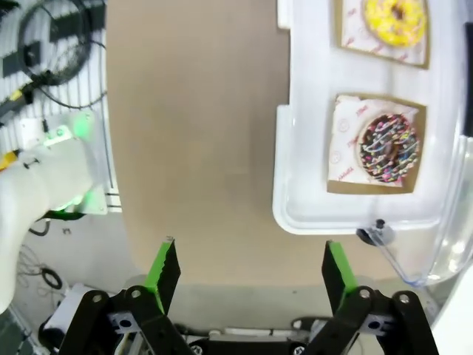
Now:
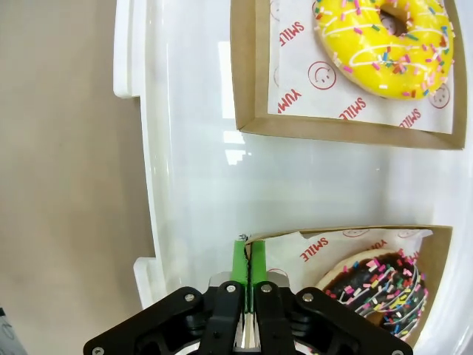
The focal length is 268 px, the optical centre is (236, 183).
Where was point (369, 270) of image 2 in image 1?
[388, 117]
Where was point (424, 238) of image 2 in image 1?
[414, 114]
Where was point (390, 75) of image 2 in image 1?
[394, 35]
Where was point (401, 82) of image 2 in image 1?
[398, 39]
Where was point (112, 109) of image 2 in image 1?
[266, 34]
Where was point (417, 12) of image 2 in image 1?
[407, 11]
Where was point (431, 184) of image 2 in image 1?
[415, 89]
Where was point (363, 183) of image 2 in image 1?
[382, 82]
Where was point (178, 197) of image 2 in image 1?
[301, 78]
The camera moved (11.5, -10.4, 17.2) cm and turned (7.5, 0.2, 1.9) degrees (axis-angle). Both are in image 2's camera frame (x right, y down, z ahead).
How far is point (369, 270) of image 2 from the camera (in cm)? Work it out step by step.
Same point in image 1: (388, 117)
Lens distortion: too large to triangulate
Depth ≈ 14.2 cm
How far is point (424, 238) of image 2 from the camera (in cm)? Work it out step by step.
Same point in image 1: (414, 114)
Lens distortion: too large to triangulate
Depth ≈ 15.5 cm
